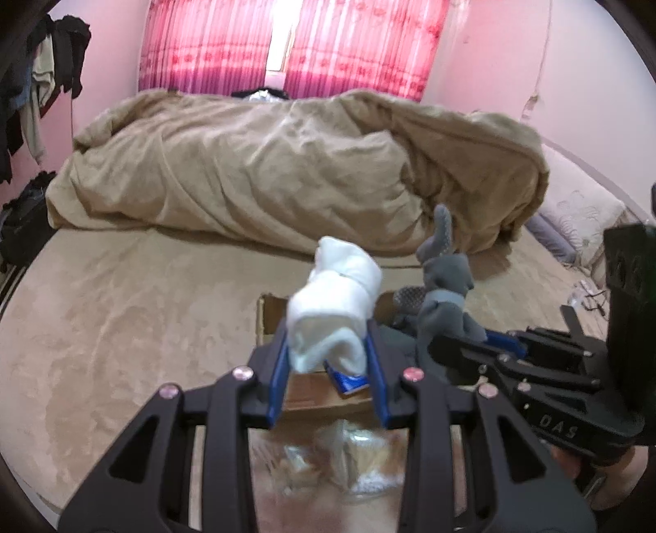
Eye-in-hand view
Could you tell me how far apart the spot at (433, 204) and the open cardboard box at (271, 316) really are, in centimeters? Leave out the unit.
41.7
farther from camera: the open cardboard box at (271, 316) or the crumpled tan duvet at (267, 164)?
crumpled tan duvet
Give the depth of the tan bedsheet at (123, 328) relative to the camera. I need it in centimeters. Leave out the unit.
24.8
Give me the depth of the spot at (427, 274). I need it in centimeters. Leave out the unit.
15.8
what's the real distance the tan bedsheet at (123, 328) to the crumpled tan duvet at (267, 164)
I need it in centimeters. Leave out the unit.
33.6
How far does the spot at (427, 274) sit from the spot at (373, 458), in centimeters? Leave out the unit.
18.6
